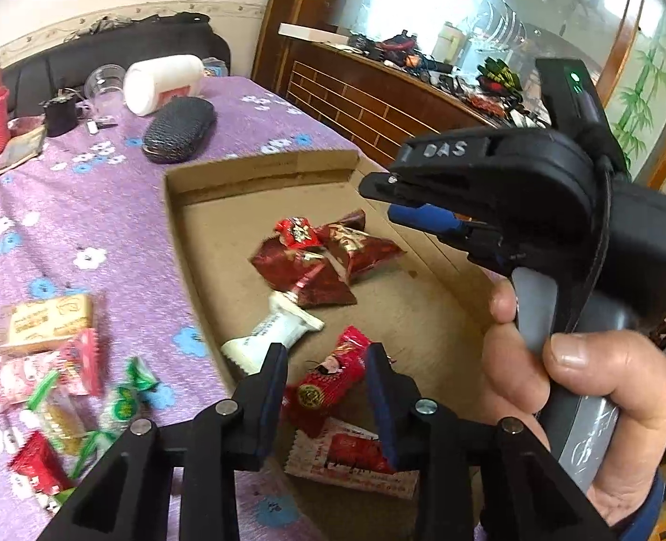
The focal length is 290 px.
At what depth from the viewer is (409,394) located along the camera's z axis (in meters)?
0.09

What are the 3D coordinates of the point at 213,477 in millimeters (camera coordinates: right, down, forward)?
(-26, 46, 49)

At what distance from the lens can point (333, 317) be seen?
0.639ft

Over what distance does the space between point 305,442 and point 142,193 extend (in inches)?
9.56

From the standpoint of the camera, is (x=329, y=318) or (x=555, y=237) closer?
(x=555, y=237)

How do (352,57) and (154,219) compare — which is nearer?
(154,219)

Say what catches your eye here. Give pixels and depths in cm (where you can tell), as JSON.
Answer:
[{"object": "white jar", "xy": [163, 81], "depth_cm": 28.9}, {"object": "bright red candy packet", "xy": [329, 378], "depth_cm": 14.5}, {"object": "black case", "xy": [179, 129], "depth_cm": 25.4}, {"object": "shallow cardboard box", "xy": [257, 169], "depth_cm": 24.6}, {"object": "white packet", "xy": [272, 335]}]

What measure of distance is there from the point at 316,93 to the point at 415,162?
1.13 metres

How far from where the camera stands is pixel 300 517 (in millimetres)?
108

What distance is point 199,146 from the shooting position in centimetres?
28.6

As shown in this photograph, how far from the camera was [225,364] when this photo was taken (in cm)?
13.9

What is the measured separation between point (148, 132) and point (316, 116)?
3.145 ft

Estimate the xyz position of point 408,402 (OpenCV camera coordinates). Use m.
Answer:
(0.023, 0.041, 0.082)

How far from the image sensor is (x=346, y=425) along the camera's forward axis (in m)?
0.14

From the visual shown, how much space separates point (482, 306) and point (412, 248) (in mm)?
87

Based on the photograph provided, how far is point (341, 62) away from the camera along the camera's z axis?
0.87 m

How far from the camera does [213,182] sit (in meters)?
0.23

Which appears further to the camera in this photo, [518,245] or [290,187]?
[290,187]
